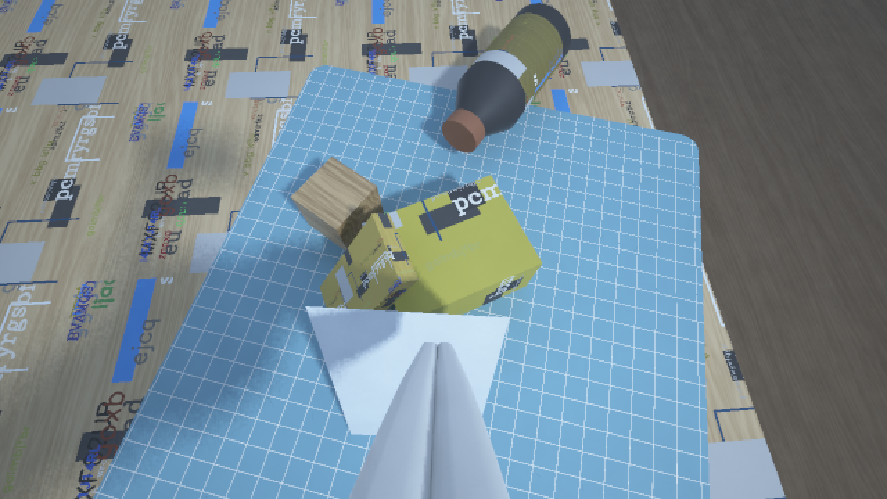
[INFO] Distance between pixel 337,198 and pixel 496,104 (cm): 13
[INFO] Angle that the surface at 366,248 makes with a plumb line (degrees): 35
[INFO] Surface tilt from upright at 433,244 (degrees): 90
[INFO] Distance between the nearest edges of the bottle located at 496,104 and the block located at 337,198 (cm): 7
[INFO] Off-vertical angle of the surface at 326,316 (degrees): 22
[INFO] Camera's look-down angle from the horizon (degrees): 67
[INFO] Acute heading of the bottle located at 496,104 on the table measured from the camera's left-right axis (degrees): 56
